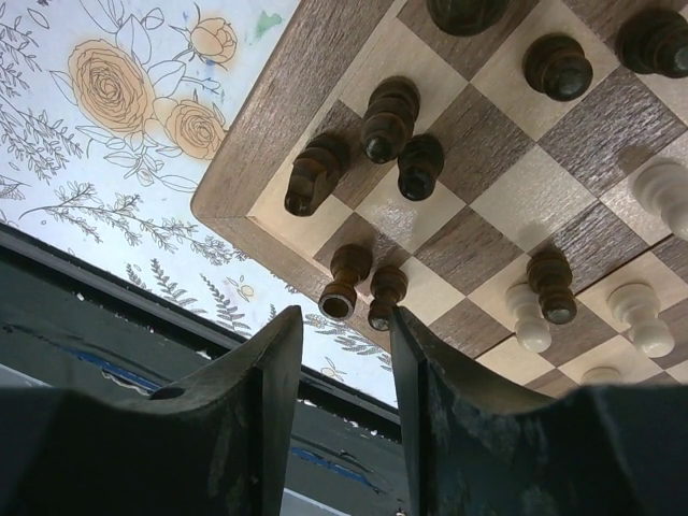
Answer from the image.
To align with the gripper, the dark pawn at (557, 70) must be shifted in the image frame to the left.
To line up with the board at (541, 171), the gripper should sidestep right.
The way the board at (541, 171) must go, vertically in the frame, to land at the dark pawn is up.
